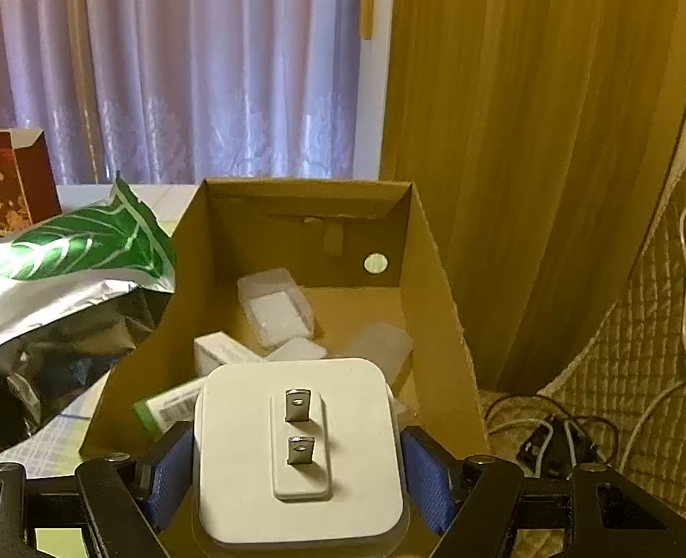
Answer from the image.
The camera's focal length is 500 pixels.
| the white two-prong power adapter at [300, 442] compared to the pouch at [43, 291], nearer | the white two-prong power adapter |
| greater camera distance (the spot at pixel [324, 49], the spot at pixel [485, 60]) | the spot at pixel [324, 49] |
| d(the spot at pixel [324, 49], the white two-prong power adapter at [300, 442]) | 58.2 inches |
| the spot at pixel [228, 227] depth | 20.3 inches |
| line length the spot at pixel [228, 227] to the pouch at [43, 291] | 14.7 inches |
